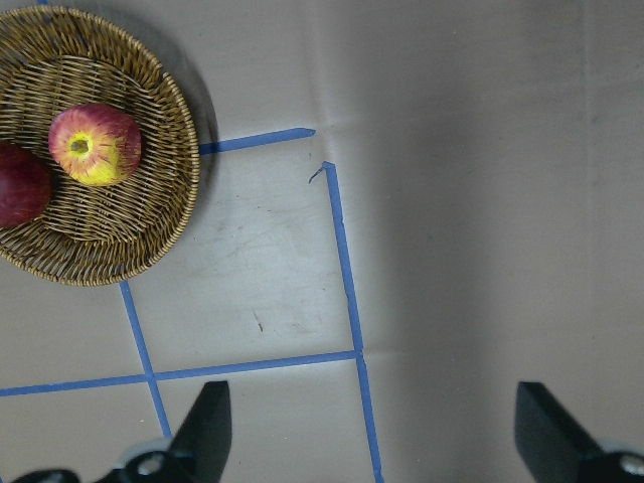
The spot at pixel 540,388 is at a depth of 13.1 cm.
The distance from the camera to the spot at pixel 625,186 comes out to 44.0 cm.
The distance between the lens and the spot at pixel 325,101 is 43.5 cm.
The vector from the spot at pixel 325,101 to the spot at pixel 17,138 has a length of 30.6 cm.
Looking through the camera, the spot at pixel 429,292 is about 48.3 cm away.
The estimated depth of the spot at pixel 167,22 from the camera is 42.3 cm.
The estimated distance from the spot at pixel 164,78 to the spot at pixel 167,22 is 5.8 cm.
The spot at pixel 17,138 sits 46.0 cm from the camera.
